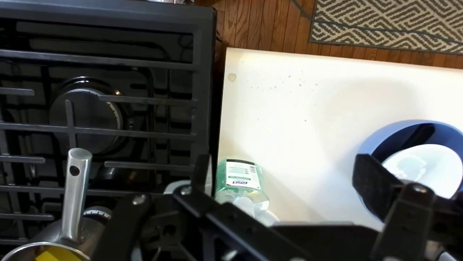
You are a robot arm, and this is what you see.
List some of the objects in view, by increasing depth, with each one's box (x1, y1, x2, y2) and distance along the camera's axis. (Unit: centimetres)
metal saucepan: [2, 148, 105, 261], 35.9 cm
green hand sanitizer bottle: [216, 159, 269, 211], 36.5 cm
white bowl: [382, 144, 463, 199], 39.6 cm
black gas stove: [0, 0, 216, 255], 41.6 cm
patterned rug: [310, 0, 463, 54], 124.9 cm

